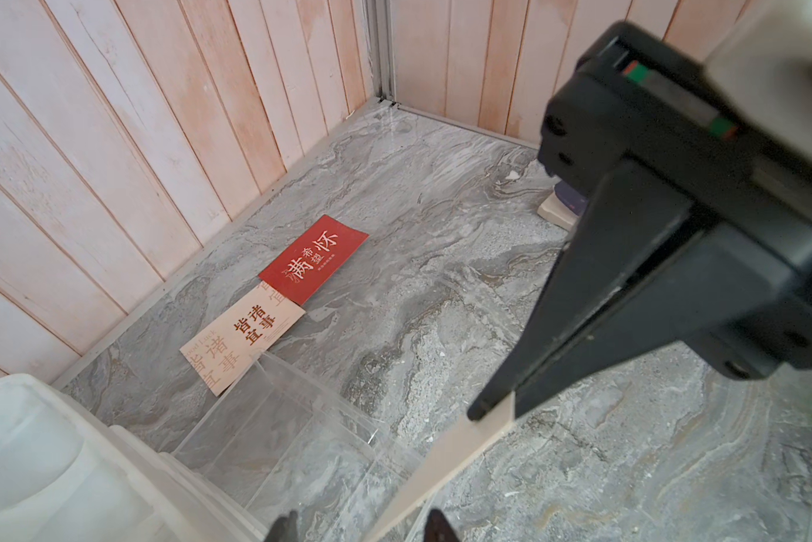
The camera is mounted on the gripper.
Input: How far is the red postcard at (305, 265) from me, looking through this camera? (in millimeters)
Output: ~545mm
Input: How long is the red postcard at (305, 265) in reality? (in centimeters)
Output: ~13.2cm
